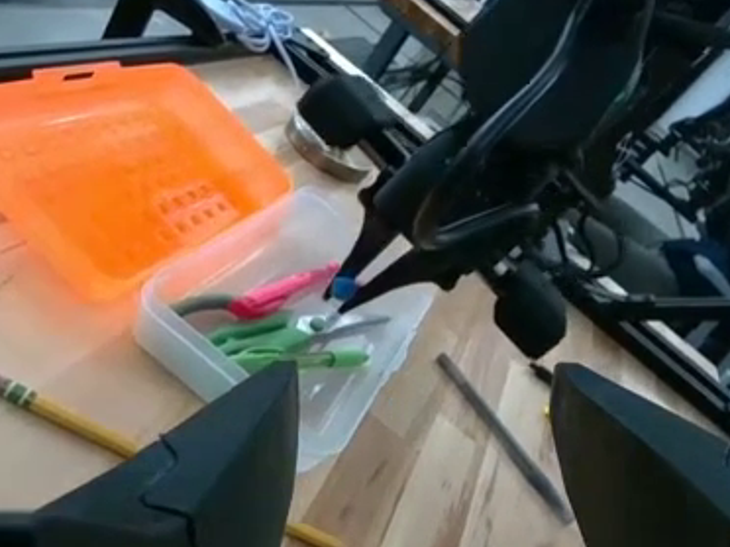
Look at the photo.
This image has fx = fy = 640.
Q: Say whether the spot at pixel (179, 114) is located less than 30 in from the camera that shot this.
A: yes
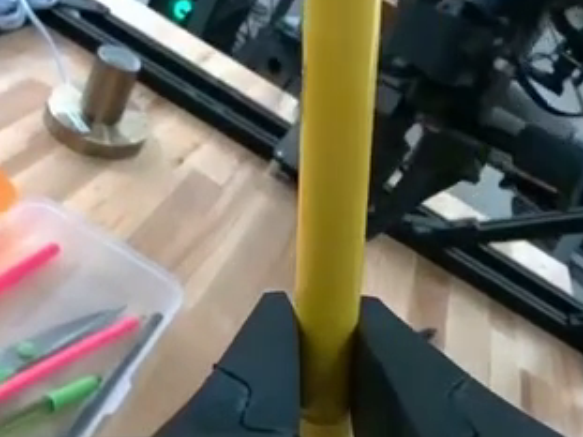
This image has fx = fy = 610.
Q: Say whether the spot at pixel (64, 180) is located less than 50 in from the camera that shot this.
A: yes
